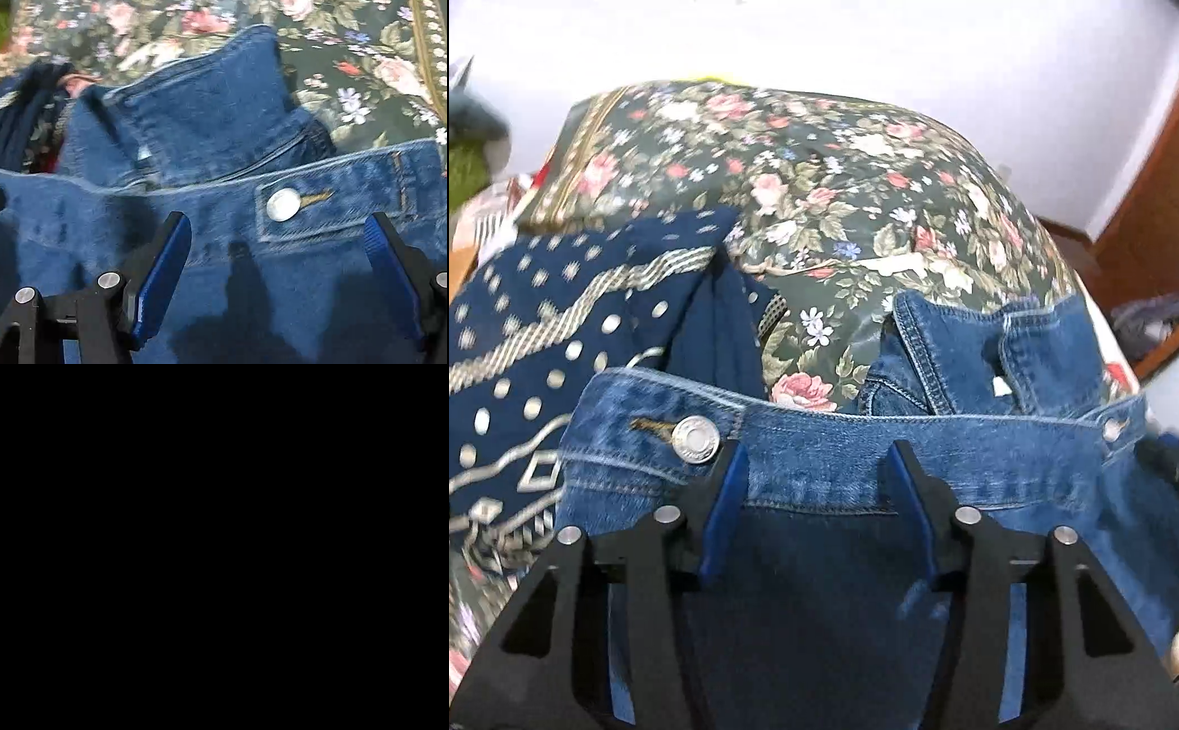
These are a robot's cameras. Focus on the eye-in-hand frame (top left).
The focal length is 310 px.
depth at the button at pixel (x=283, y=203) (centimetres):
15.2
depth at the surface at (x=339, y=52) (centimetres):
24.0
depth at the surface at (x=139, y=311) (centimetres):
7.3
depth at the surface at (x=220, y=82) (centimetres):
18.7
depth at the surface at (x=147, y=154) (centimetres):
19.8
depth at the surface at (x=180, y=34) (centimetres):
30.9
